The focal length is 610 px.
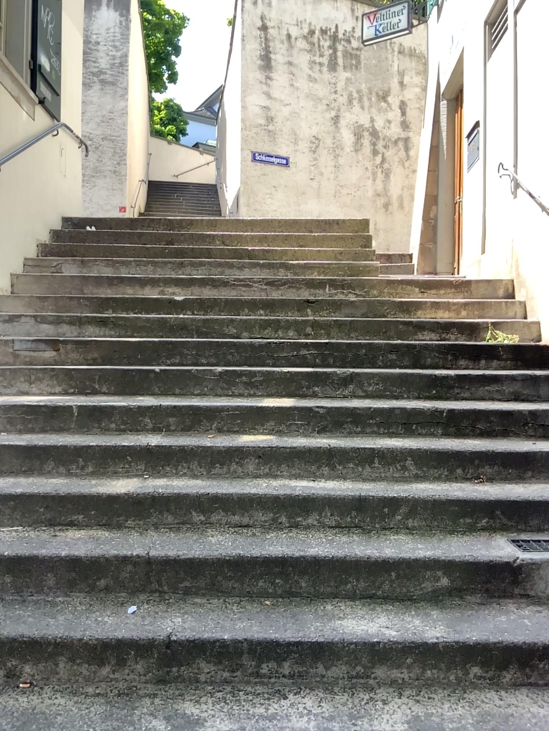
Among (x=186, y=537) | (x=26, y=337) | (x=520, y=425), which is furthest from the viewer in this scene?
(x=26, y=337)

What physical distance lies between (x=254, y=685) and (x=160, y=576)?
0.57 meters

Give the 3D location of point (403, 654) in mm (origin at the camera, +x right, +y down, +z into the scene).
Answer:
(426, 972, 2035)

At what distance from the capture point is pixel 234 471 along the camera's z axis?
281 cm

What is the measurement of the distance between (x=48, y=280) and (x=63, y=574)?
3.03 metres

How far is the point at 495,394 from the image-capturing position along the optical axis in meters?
3.41

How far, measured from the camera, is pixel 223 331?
13.6 ft

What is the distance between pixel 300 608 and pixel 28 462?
151 centimetres

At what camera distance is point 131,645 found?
201 centimetres

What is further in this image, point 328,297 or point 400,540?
point 328,297

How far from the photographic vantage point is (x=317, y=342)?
13.2 feet

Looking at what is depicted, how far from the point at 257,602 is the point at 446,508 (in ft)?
3.08

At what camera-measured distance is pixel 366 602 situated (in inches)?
86.7

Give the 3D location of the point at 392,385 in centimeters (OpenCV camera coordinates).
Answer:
(67, 13, 353)

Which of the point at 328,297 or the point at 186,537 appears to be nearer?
the point at 186,537

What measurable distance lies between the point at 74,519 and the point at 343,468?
3.94ft

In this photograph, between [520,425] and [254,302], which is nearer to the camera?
[520,425]

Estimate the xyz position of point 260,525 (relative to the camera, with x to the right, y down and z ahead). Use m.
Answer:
(-0.06, 0.67, 2.50)

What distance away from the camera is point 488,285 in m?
4.64

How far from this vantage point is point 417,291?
4578mm

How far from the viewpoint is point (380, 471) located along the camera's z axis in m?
2.81

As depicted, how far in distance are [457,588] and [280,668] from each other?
2.42 ft

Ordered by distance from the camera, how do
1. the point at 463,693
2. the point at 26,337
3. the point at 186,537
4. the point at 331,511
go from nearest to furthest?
the point at 463,693
the point at 186,537
the point at 331,511
the point at 26,337
